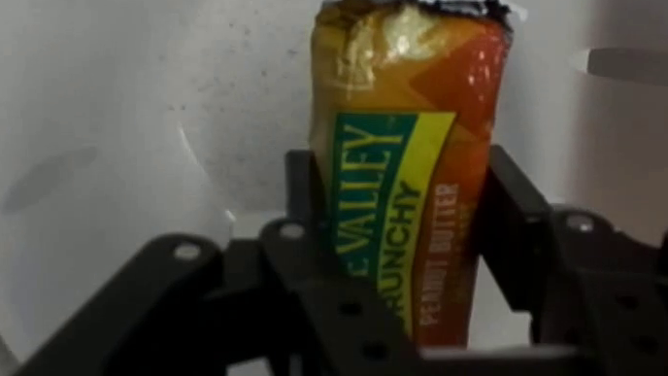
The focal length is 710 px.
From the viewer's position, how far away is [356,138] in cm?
14.0

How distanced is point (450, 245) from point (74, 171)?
0.434ft

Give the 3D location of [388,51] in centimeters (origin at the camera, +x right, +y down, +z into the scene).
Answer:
(1.0, -2.6, 13.4)

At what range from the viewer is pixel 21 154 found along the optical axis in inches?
8.03

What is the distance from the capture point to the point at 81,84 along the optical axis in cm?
21.9

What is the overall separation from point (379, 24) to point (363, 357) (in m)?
0.07

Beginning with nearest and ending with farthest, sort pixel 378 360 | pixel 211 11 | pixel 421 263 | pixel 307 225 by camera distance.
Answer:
pixel 378 360 < pixel 307 225 < pixel 421 263 < pixel 211 11

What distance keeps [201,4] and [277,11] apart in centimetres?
2.6

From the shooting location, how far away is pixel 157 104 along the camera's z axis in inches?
9.69

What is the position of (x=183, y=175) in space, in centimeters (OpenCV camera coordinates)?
(-5.5, -0.5, 25.6)

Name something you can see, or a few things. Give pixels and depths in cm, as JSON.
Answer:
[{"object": "packet", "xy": [386, 96], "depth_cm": 13.7}]

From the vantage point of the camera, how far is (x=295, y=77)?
25.2 centimetres

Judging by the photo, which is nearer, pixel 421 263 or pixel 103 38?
pixel 421 263

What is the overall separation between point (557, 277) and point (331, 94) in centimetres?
5.2

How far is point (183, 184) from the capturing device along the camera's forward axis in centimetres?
25.7

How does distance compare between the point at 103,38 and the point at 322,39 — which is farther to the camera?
the point at 103,38

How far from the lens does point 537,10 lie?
0.757ft

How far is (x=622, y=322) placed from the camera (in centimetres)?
9.6
